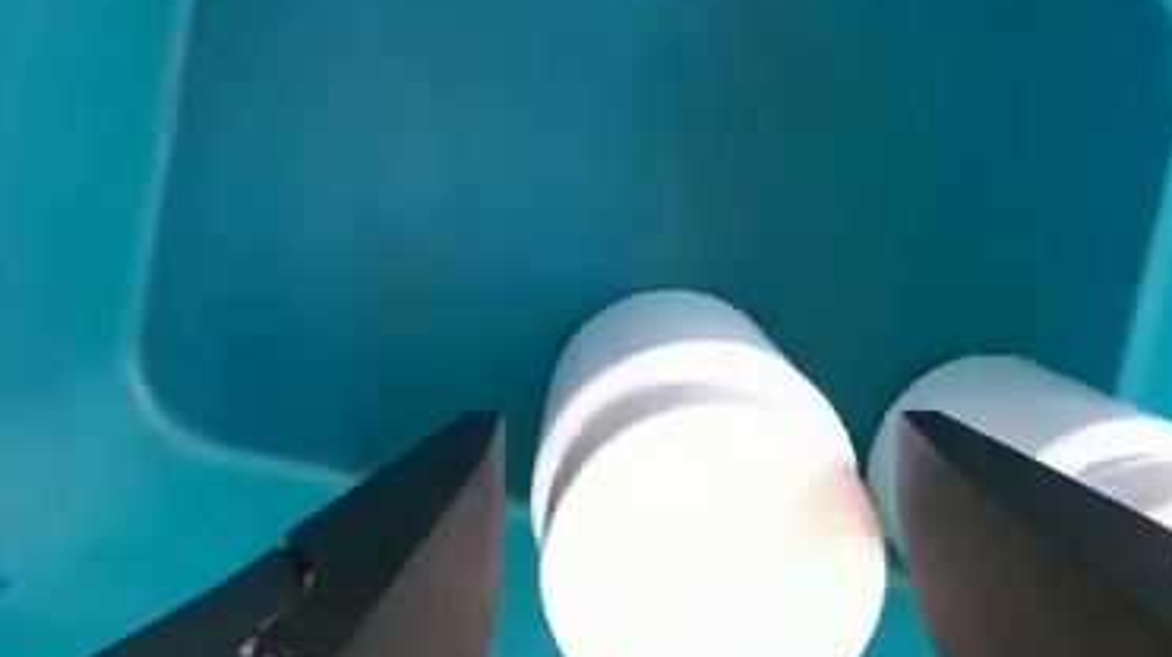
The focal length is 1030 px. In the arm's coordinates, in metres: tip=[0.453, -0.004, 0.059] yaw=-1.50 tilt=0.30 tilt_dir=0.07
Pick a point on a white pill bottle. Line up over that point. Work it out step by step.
White pill bottle: at (696, 519)
Going straight down, the gripper lands at: (723, 468)
Gap right in the image: about -0.003 m
Gap up in the image: about -0.003 m
Image right, in the arm's axes = (cos(yaw), sin(yaw)) = (cos(-1.50), sin(-1.50)) = (0.071, -0.997)
Image up, in the arm's axes = (-sin(yaw), cos(yaw)) = (0.997, 0.071)
Move = gap right * image right + gap up * image up = -0.003 * (0.071, -0.997) + (-0.003) * (0.997, 0.071) = (-0.003, 0.003) m
Goal = tip + move = (0.453, -0.004) + (-0.003, 0.003) = (0.450, -0.001) m
Length of the move = sqrt((-0.003)^2 + 0.003^2) = 0.004 m
Lined up before the move (within 0.02 m)? 0.004 < 0.02, so yes
